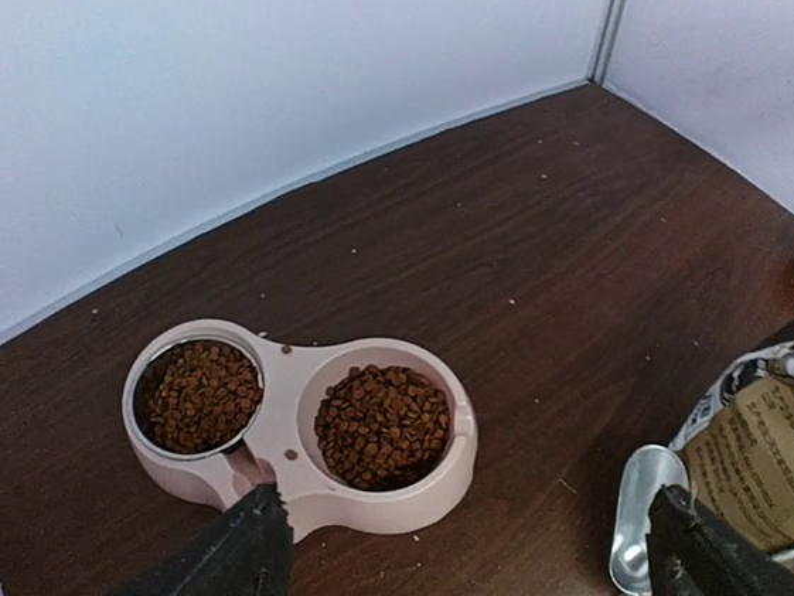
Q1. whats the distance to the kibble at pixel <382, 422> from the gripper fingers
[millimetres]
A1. 269

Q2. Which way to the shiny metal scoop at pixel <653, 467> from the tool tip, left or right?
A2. right

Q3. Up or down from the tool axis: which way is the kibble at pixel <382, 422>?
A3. down

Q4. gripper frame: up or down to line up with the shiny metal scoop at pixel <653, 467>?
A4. down

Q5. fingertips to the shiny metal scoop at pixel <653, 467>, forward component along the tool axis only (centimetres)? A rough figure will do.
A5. 17

